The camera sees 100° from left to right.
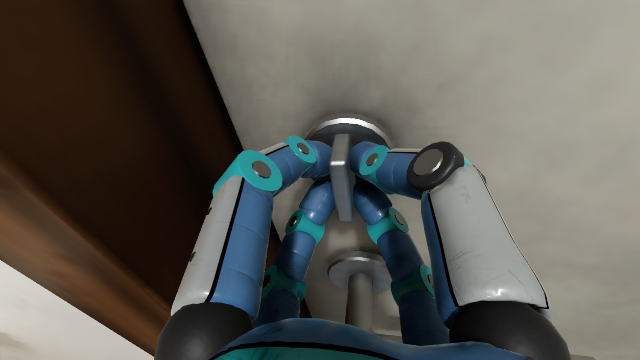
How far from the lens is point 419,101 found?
11.8cm

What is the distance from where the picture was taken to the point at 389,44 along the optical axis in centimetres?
10.5

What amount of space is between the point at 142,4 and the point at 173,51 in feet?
0.056

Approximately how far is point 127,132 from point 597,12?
158mm

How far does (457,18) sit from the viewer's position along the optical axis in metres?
0.096

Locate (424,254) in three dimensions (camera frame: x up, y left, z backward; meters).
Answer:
(-0.051, -0.072, -0.186)

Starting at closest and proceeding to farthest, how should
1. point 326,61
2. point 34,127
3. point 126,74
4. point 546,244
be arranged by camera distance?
1. point 34,127
2. point 126,74
3. point 326,61
4. point 546,244

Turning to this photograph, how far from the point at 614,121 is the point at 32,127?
0.193 meters

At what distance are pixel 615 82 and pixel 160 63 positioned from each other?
0.558 feet

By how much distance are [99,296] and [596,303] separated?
297 millimetres

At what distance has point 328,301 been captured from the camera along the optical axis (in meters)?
0.256

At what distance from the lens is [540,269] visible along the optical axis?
0.582 ft

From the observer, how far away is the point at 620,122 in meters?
0.110

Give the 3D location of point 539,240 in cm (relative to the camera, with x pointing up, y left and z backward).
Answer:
(-3.6, -13.0, -16.0)

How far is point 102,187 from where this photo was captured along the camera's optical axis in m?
0.079

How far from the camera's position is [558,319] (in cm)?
21.3

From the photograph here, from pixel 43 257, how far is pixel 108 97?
0.057m

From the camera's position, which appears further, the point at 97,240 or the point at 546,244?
the point at 546,244

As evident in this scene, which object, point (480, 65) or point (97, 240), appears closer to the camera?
point (97, 240)

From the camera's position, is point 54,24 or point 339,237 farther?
point 339,237

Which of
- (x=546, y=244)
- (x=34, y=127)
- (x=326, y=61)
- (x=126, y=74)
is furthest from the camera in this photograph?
(x=546, y=244)

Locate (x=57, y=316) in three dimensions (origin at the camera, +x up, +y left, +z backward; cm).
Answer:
(-9.1, 17.5, -18.0)

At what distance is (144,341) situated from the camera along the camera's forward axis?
0.138 meters
